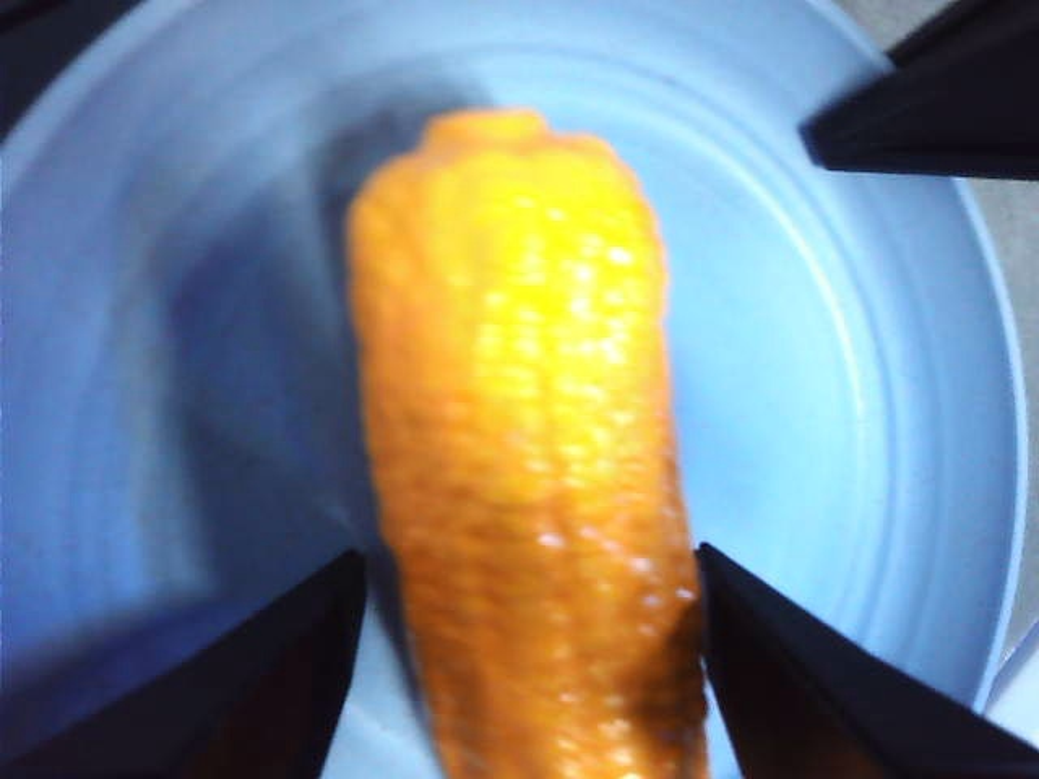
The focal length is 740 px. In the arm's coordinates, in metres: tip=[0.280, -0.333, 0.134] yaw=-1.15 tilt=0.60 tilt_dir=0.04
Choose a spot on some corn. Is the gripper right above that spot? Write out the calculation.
Corn: at (507, 255)
Spot straight below the gripper: (537, 567)
Error right in the image: about -0.012 m
Error up in the image: about 0.041 m
Image right, in the arm's axes = (cos(yaw), sin(yaw)) = (cos(-1.15), sin(-1.15)) = (0.408, -0.913)
Image up, in the arm's axes = (-sin(yaw), cos(yaw)) = (0.913, 0.408)
Move = error right * image right + error up * image up = -0.012 * (0.408, -0.913) + 0.041 * (0.913, 0.408) = (0.033, 0.028) m
New position = tip + move = (0.280, -0.333) + (0.033, 0.028) = (0.313, -0.305) m
Distance to move = sqrt(0.033^2 + 0.028^2) = 0.043 m
Lined up (within 0.02 m)? 0.043 >= 0.02, so no
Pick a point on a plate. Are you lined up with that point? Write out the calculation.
Plate: at (185, 477)
Spot straight below the gripper: (537, 567)
Error right in the image: about -0.056 m
Error up in the image: about 0.014 m
Image right, in the arm's axes = (cos(yaw), sin(yaw)) = (cos(-1.15), sin(-1.15)) = (0.408, -0.913)
Image up, in the arm's axes = (-sin(yaw), cos(yaw)) = (0.913, 0.408)
Move = error right * image right + error up * image up = -0.056 * (0.408, -0.913) + 0.014 * (0.913, 0.408) = (-0.010, 0.057) m
New position = tip + move = (0.280, -0.333) + (-0.010, 0.057) = (0.270, -0.276) m
Distance to move = sqrt((-0.010)^2 + 0.057^2) = 0.058 m
Lined up (within 0.02 m)? 0.058 >= 0.02, so no
